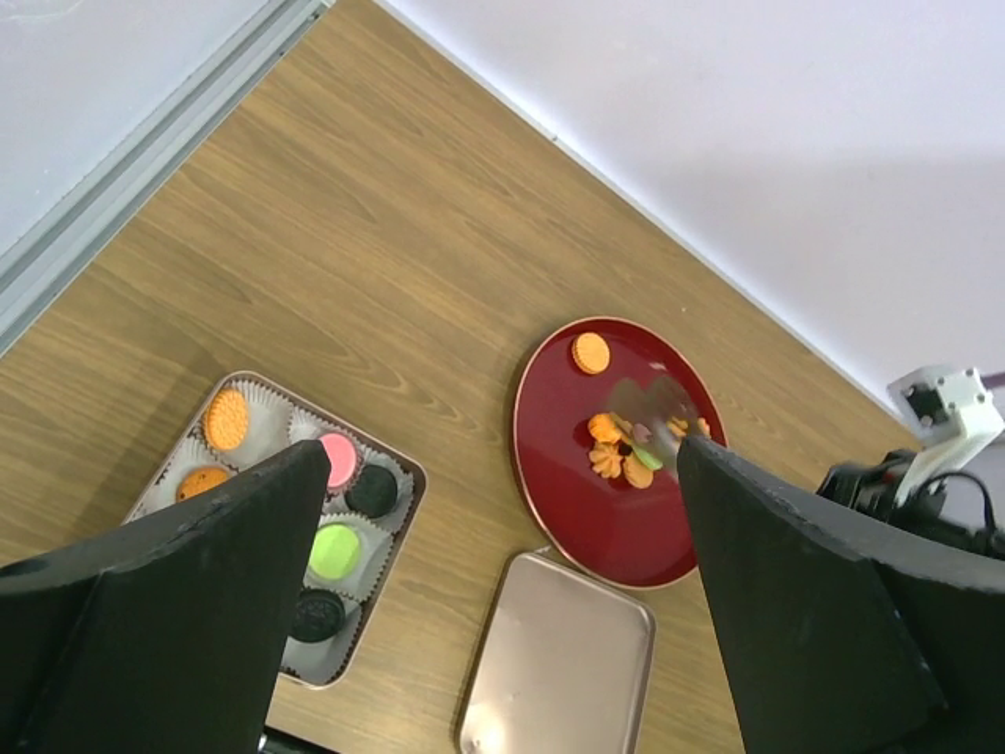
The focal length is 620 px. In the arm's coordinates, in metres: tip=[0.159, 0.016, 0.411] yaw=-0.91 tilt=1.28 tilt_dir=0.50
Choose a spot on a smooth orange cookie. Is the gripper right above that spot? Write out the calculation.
Smooth orange cookie: at (225, 423)
Going straight down, the gripper lands at: (267, 563)
Gap right in the image ~ -0.047 m
Gap up in the image ~ 0.099 m
Image right, in the arm's axes = (cos(yaw), sin(yaw)) = (cos(-0.91), sin(-0.91)) = (0.614, -0.790)
Image up, in the arm's axes = (-sin(yaw), cos(yaw)) = (0.790, 0.614)
Move = gap right * image right + gap up * image up = -0.047 * (0.614, -0.790) + 0.099 * (0.790, 0.614) = (0.049, 0.098) m
Target = tip + move = (0.159, 0.016) + (0.049, 0.098) = (0.208, 0.114) m
Length of the move = sqrt(0.049**2 + 0.098**2) = 0.110 m
Lined up (within 0.02 m)? 0.110 >= 0.02, so no
